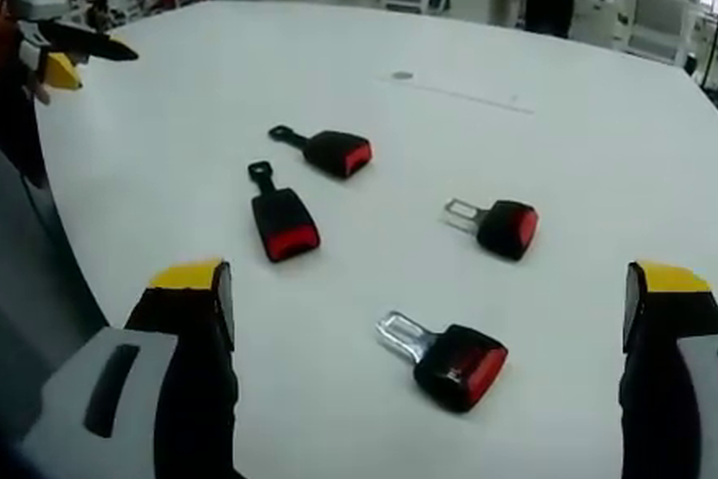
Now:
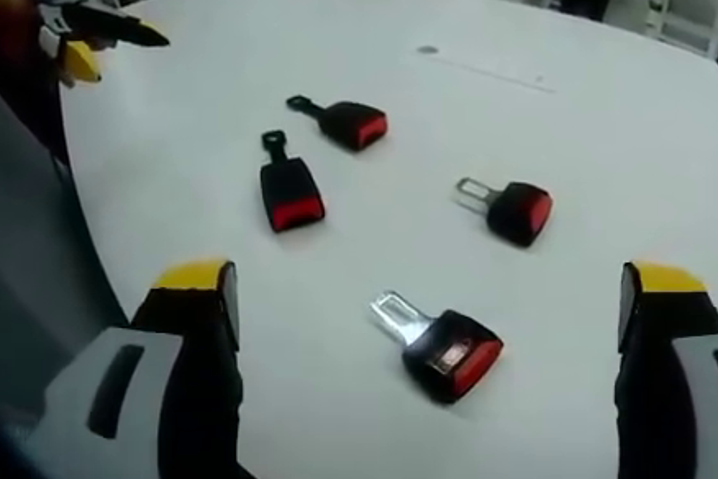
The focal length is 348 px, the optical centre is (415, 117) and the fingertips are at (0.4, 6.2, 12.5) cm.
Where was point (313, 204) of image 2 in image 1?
[308, 233]
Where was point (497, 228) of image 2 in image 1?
[487, 245]
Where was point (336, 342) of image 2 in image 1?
[346, 362]
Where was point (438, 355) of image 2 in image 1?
[449, 366]
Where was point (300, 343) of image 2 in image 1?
[310, 366]
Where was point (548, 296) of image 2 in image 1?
[542, 304]
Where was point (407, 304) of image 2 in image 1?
[411, 323]
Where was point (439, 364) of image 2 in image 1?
[451, 374]
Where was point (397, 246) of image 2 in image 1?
[394, 268]
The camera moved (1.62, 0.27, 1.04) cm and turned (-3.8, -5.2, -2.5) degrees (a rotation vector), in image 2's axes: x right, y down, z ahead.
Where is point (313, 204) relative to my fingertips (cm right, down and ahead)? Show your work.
Same point in image 1: (308, 233)
Lens distortion: too large to triangulate
Depth by eye ≈ 27.7 cm
Right of the camera ≈ -8.5 cm
Down from the camera ≈ 7.3 cm
Offset = (right, down, depth) - fingertips = (-8.5, 7.3, 27.7) - (0.4, 6.2, 12.5) = (-8.9, 1.1, 15.2) cm
Is that point where the fingertips would close? no
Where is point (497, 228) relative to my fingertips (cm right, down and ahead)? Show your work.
Same point in image 1: (487, 245)
Lens distortion: small
Corrected for the turn = (487, 245) rotated by (3.8, 5.2, 2.5) degrees = (513, 226)
Parallax in x = 513 - 497 = 16 px
Pixels from centre = 513 - 415 = 98 px
Depth = (focal length × move right - pixels from centre × move ahead) / parallax = (348 × 1.62 - 98 × 1.04) / 16 = (563.76 - 101.92) / 16 = 461.84 / 16 = 28.9 cm
Right of the camera ≈ 7.2 cm
Down from the camera ≈ 9.8 cm
Offset = (right, down, depth) - fingertips = (7.2, 9.8, 28.9) - (0.4, 6.2, 12.5) = (6.8, 3.6, 16.4) cm
Is that point where the fingertips would close? no
